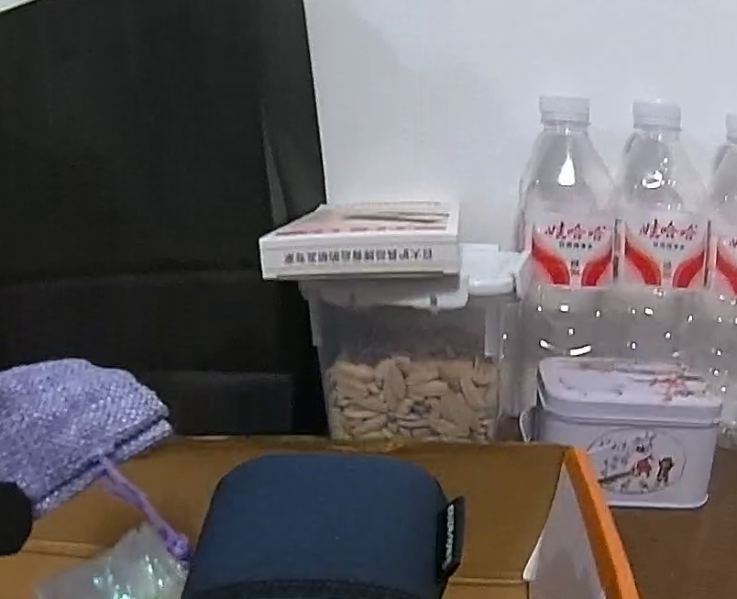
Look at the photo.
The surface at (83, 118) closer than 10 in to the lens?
nope
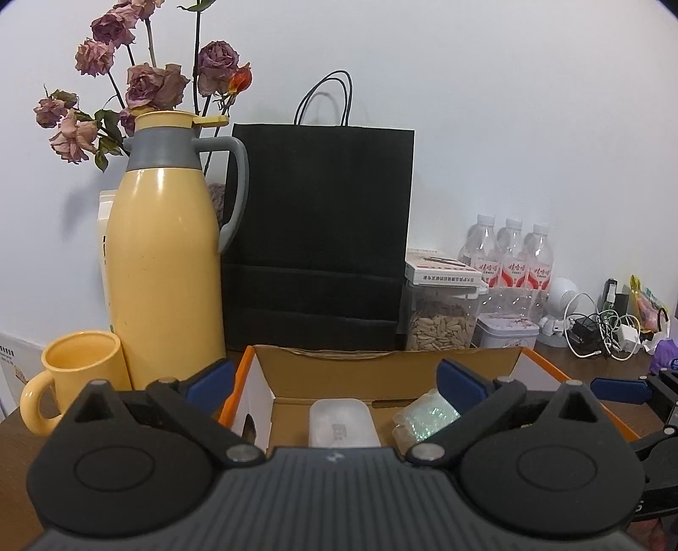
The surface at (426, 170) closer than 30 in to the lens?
yep
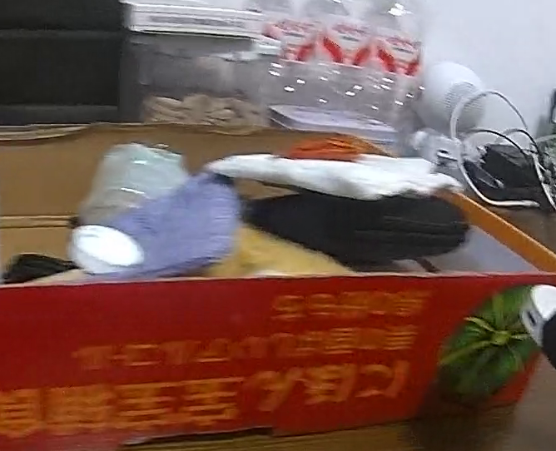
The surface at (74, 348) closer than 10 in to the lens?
yep
